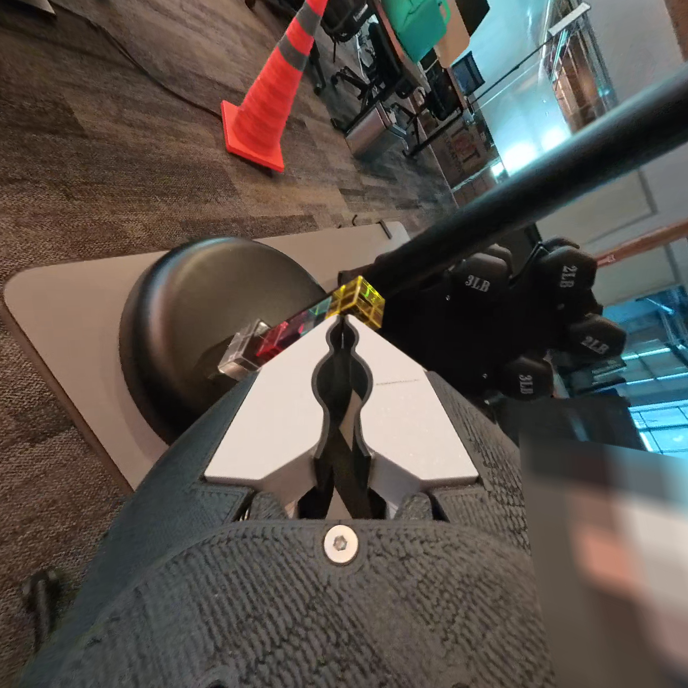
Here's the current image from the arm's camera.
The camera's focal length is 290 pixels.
The orange traffic cone seen at [268, 104] has a depth from the camera of 1.27 metres.
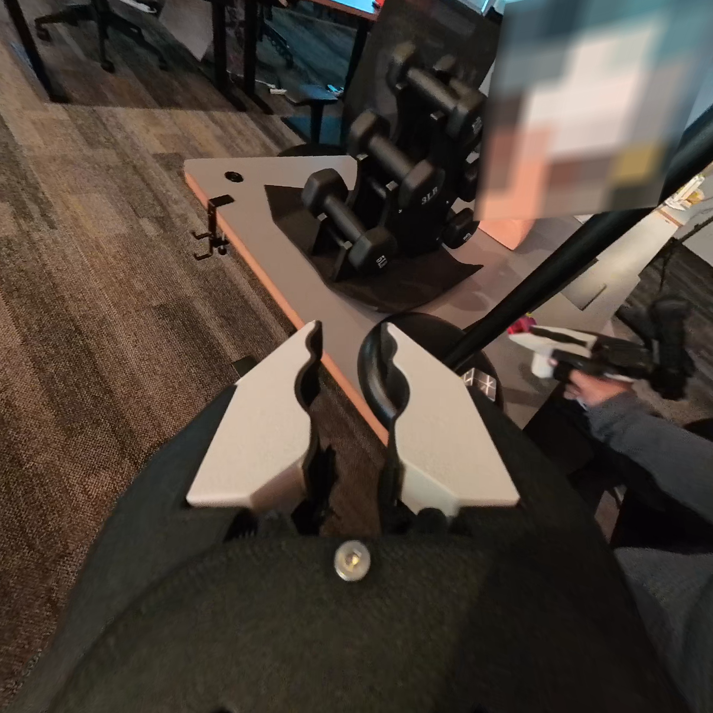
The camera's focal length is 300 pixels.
The dark mat seen at [424, 285] has a depth from the camera of 0.59 metres.
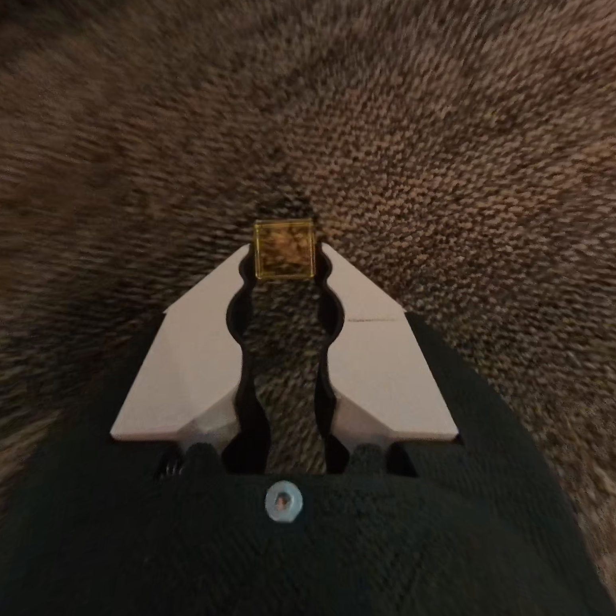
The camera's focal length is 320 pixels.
The like cube seen at [284, 251] has a depth from the camera of 0.13 metres.
